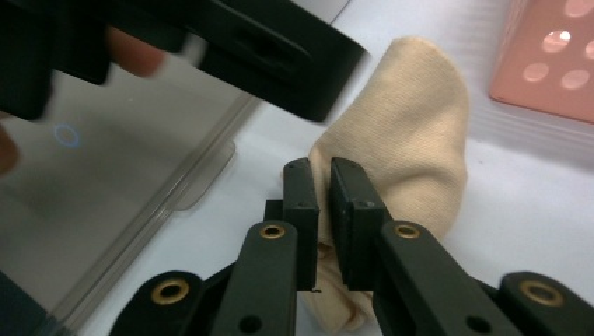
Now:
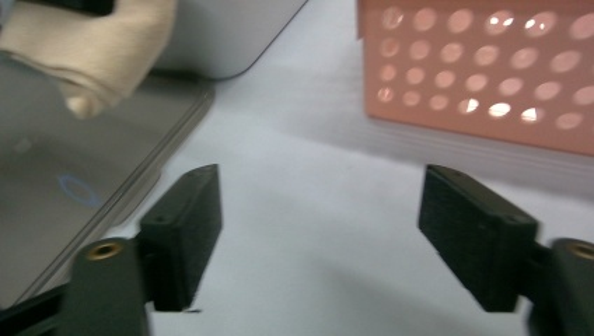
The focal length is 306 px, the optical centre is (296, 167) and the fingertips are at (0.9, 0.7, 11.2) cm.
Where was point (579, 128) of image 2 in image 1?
out of view
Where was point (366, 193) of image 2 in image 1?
[512, 197]
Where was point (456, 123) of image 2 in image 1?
out of view
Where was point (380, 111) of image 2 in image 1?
[514, 94]
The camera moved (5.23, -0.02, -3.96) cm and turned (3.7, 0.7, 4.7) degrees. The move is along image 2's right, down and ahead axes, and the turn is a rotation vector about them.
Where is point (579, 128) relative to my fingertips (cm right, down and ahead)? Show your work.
In image 1: out of view, so can't triangulate
Depth by eye ≈ 15.1 cm
Right of the camera ≈ 14.1 cm
Down from the camera ≈ -2.0 cm
Offset = (right, down, depth) − fingertips = (14.1, -2.0, 15.1) − (0.9, 0.7, 11.2) = (13.2, -2.7, 3.9) cm
Between the fingers? no
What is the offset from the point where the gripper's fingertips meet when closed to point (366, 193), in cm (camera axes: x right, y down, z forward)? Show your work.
In image 1: (512, 197)
Lens distortion: small
Corrected for the turn = (512, 197) rotated by (-3.7, -0.7, -4.7) degrees = (510, 199)
Parallax in x = 510 − 366 = 144 px
Pixels from centre = 510 − 296 = 214 px
Depth = (focal length × move right − pixels from centre × move ahead) / parallax = (306 × 5.23 − 214 × (-3.96)) / 144 = (1600.38 − (-847.44)) / 144 = 2447.82 / 144 = 17.0 cm
Right of the camera = (x − centre x) × depth / focal length = (366 − 296) × 17.0 / 306 = 3.9 cm
Down from the camera = (y − centre y) × depth / focal length = (193 − 167) × 17.0 / 306 = 1.4 cm
Offset = (right, down, depth) − fingertips = (3.9, 1.4, 17.0) − (0.9, 0.7, 11.2) = (3.0, 0.7, 5.8) cm
Between the fingers? no
